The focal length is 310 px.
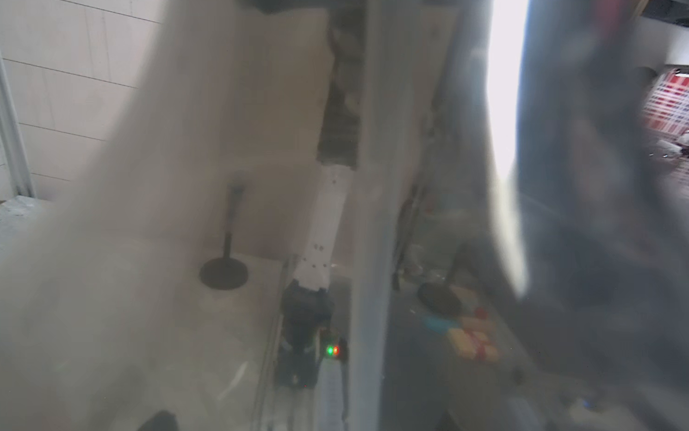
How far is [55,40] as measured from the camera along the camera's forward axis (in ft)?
1.943

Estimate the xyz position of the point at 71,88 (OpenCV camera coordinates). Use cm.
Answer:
(-59.8, -26.1, 62.9)

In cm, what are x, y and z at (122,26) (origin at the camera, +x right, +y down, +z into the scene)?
(-44.7, -35.5, 59.7)

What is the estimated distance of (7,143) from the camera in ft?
2.114

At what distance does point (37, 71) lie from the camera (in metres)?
0.610

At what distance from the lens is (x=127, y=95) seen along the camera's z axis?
2.061 ft

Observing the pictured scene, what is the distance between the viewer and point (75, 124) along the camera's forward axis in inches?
25.97

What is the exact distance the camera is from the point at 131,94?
0.566 m

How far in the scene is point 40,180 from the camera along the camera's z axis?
2.316 feet

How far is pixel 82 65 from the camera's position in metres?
0.616

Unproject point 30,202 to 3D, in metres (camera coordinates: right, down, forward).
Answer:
(-0.751, -0.032, 0.664)

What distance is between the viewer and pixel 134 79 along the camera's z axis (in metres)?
0.586

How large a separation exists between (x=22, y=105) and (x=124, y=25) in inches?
12.14
